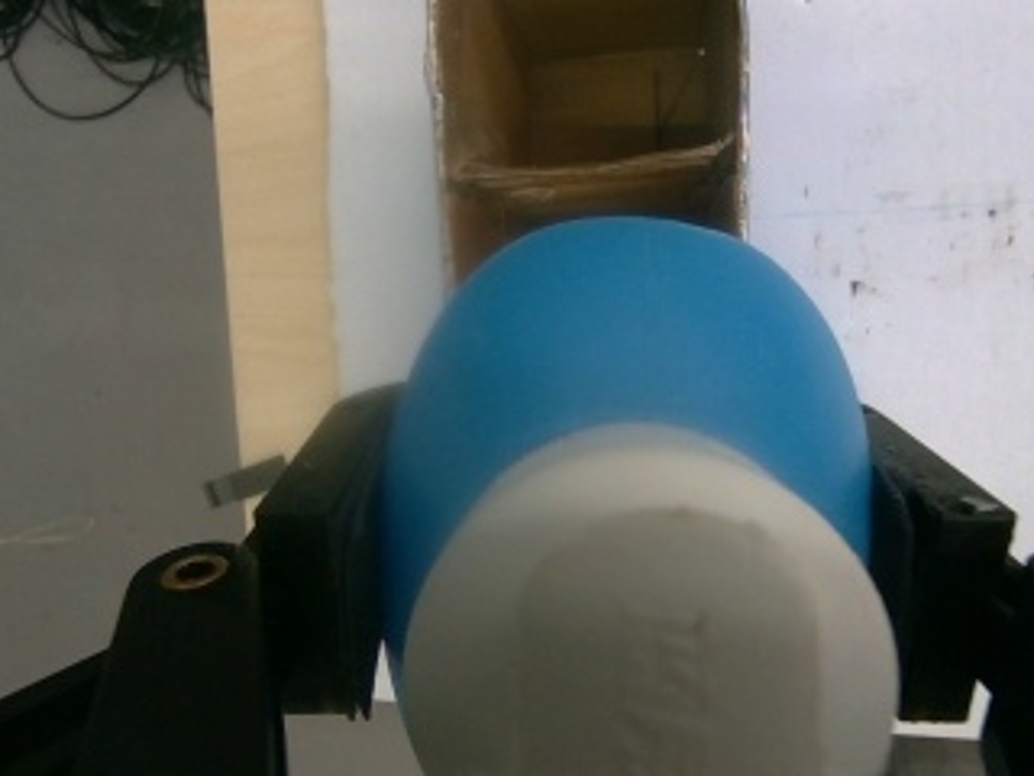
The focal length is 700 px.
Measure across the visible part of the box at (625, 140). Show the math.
Real size ≈ 10.2 cm
Opposite edges: (437, 140), (744, 140)
Apparent size = 744 − 437 = 307 px
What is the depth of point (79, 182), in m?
1.116
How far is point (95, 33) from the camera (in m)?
1.081
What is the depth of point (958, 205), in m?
0.361
